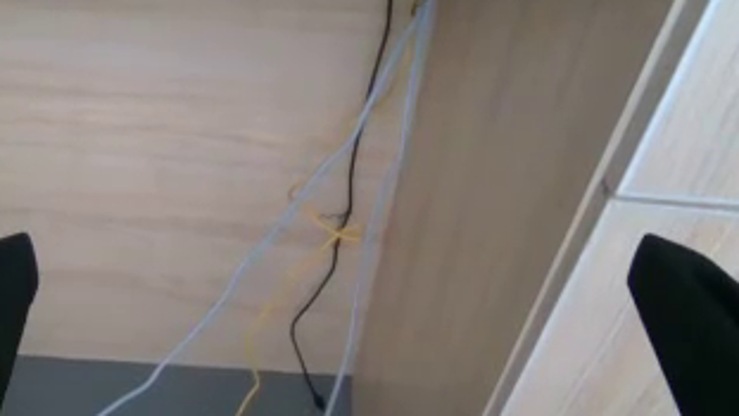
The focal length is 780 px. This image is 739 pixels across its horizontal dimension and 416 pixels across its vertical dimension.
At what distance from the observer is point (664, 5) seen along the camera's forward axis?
1.251ft

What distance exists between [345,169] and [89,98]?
32.9 cm

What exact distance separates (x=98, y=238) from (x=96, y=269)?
64 millimetres

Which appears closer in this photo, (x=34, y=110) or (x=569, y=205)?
(x=569, y=205)

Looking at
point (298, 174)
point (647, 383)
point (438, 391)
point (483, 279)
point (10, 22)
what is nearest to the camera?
point (647, 383)

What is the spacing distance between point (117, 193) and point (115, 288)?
0.190 m

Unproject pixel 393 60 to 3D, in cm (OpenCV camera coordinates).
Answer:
(2.5, -15.9, 91.1)

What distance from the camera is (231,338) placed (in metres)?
1.249

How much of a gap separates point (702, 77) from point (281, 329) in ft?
3.071

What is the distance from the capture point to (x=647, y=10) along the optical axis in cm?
39.5

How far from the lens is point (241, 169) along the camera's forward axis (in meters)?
1.032

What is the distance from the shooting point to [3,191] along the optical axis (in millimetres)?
1038

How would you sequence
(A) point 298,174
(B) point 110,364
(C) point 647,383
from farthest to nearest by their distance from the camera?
(B) point 110,364, (A) point 298,174, (C) point 647,383

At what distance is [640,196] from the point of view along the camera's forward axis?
421 mm

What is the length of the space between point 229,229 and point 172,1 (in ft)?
1.103

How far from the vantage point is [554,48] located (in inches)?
20.42

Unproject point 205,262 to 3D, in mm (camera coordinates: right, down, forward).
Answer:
(-237, 82, 1138)

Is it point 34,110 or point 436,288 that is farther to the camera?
point 34,110

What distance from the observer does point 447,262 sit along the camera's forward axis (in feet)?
2.393

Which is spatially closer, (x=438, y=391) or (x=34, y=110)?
(x=438, y=391)

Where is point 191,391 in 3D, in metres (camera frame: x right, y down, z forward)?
(-0.287, 0.299, 1.246)

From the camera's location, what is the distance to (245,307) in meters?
1.201

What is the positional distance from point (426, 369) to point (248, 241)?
1.372 ft
